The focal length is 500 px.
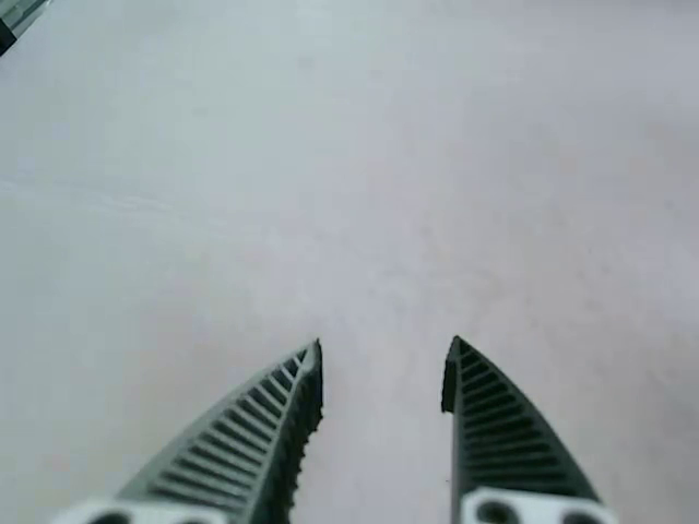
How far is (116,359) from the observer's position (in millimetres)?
219

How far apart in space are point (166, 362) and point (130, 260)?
5.8cm

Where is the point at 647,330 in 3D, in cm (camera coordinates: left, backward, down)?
(-12.2, -19.7, 2.9)

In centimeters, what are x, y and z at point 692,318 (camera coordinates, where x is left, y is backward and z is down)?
(-14.0, -19.6, 2.5)

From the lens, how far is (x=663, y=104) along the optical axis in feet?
0.80

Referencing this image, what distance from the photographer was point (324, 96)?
274 mm

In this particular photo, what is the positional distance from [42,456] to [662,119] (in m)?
0.32

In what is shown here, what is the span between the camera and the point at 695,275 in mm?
204

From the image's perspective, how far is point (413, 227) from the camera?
9.07 inches

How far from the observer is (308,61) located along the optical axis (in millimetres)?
288

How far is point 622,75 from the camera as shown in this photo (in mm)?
255

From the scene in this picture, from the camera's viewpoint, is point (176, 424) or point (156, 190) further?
point (156, 190)

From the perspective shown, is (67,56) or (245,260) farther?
(67,56)

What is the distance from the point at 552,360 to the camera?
7.72 inches

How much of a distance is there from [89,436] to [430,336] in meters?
0.15

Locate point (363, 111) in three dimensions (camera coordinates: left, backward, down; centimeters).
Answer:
(-1.4, -26.6, -7.7)

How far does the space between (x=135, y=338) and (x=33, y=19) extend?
260 mm

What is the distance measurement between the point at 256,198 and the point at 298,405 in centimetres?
16.2

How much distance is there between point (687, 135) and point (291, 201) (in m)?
0.19

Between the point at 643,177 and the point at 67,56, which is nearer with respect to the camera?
the point at 643,177

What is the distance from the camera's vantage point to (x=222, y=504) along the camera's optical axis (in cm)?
7.7
